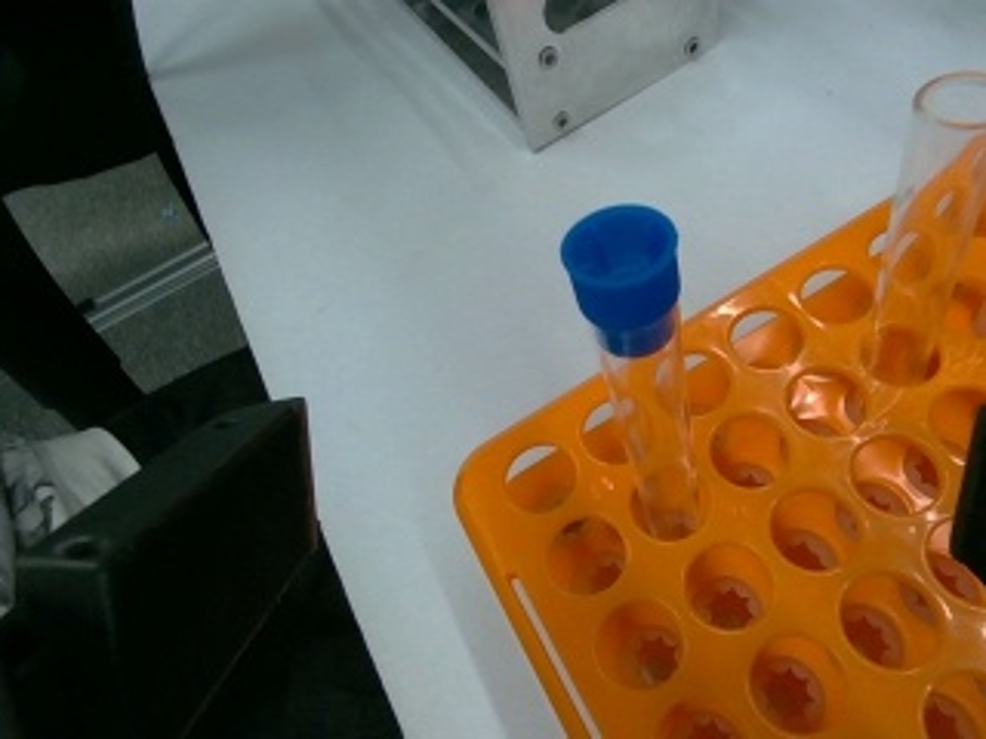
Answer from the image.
Measure the blue cap for me, longest side.
(A) 1 cm
(B) 2 cm
Answer: (B)
Who's closer to the camera, the blue cap or the orange rack?
(A) the blue cap
(B) the orange rack
Answer: (A)
Compute the norm of the vector from the blue cap at x=620, y=244 to the orange rack at x=802, y=623.
(A) 18 cm
(B) 9 cm
Answer: (B)
